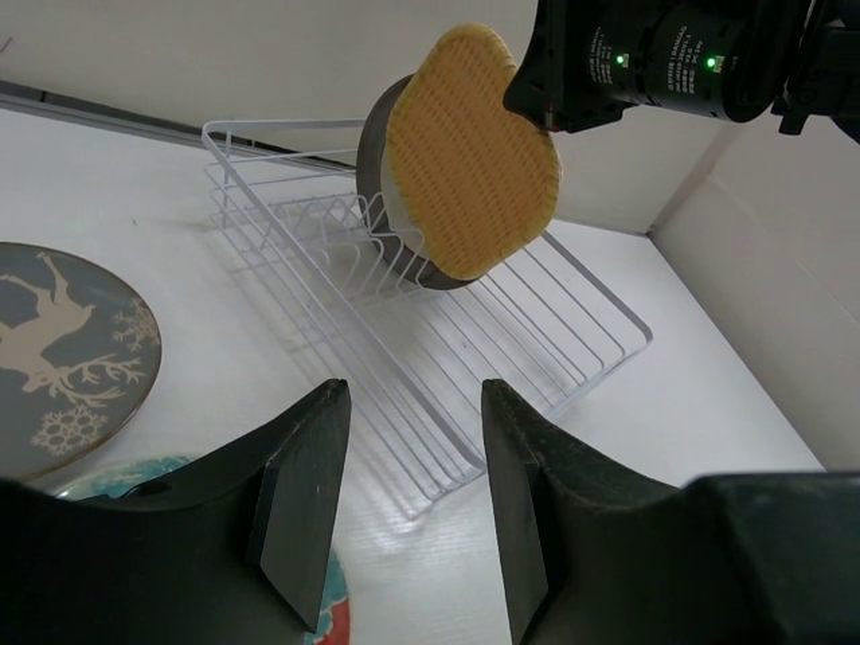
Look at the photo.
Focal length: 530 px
Say left or right: where is the gripper relative to the held tan plate at pixel <470, 155> in the picture? left
The held tan plate at pixel <470, 155> won't move. To reach it, does the rack at pixel <444, 350> go up or down in the image? up
to avoid bumping into the rack at pixel <444, 350>, should the gripper go left or right? left
